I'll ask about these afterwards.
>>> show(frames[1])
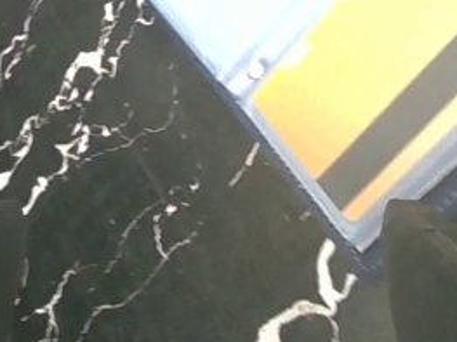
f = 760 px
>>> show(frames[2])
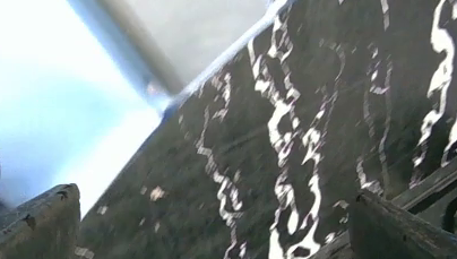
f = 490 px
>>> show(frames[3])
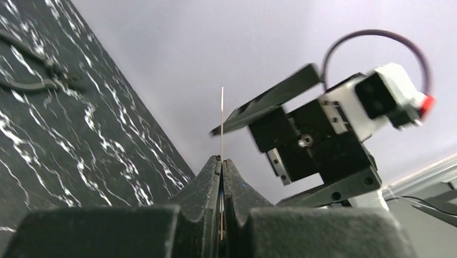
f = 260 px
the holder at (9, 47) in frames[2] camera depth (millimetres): 150
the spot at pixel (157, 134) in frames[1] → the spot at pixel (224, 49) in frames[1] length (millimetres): 48
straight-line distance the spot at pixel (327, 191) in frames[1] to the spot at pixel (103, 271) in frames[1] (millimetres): 108
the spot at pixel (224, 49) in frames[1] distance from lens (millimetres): 253
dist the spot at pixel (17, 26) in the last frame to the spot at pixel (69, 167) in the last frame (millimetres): 288
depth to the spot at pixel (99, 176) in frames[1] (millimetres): 298
